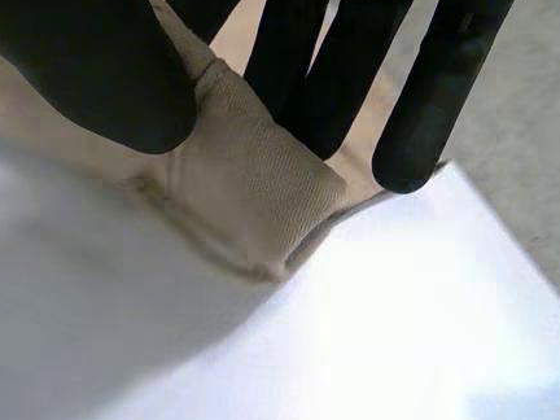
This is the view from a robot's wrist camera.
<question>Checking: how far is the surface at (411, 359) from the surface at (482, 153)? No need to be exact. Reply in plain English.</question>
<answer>Around 373 millimeters, point to point.</answer>
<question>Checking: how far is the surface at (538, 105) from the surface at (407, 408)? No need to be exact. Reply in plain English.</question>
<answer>Around 413 millimeters, point to point.</answer>
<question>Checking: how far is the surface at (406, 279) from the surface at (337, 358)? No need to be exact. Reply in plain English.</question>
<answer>Around 101 millimeters, point to point.</answer>
